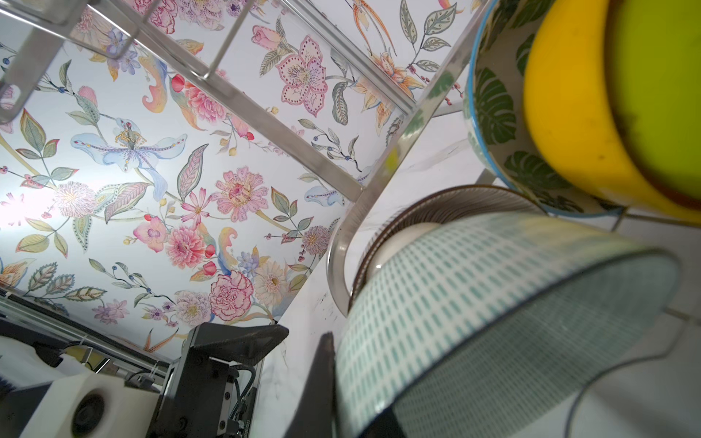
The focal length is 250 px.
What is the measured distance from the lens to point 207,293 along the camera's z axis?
0.75 m

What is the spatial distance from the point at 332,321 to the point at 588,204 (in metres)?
0.40

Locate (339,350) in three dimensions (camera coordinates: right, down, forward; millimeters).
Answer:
(0, 39, 71)

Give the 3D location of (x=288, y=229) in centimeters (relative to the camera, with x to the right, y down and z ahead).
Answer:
(-15.9, 6.2, 74.3)

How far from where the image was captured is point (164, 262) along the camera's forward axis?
71.3 cm

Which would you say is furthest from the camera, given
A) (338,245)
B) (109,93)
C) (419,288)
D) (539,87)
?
(109,93)

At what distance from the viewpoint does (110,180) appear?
647mm

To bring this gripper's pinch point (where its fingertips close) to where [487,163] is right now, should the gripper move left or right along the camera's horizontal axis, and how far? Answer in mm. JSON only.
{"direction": "right", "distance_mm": 73}

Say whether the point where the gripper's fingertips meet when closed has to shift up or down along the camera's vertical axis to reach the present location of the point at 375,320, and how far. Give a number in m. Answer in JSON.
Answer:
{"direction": "up", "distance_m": 0.024}

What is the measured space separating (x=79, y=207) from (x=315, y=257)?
643 millimetres

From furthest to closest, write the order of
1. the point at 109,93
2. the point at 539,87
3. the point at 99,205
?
the point at 99,205
the point at 109,93
the point at 539,87

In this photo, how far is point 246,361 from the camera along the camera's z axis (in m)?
0.24

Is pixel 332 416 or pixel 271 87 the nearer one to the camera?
pixel 332 416

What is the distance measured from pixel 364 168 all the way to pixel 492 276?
0.69m

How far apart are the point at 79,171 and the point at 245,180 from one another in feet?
1.35

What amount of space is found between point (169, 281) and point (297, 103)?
2.016 feet

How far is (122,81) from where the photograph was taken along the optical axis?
60.4 cm

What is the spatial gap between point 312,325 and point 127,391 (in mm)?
365

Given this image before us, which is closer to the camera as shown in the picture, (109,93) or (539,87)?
(539,87)

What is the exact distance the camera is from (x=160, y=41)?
13.1 centimetres

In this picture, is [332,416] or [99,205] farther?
[99,205]

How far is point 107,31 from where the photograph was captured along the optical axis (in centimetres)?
57.8

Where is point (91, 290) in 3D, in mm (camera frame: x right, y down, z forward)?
(-714, 223, 701)

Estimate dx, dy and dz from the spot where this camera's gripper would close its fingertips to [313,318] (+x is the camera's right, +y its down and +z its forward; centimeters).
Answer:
(-5.8, 16.8, 42.5)

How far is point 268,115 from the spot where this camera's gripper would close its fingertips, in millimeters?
119

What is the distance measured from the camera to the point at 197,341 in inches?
8.43

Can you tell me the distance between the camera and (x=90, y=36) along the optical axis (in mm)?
576
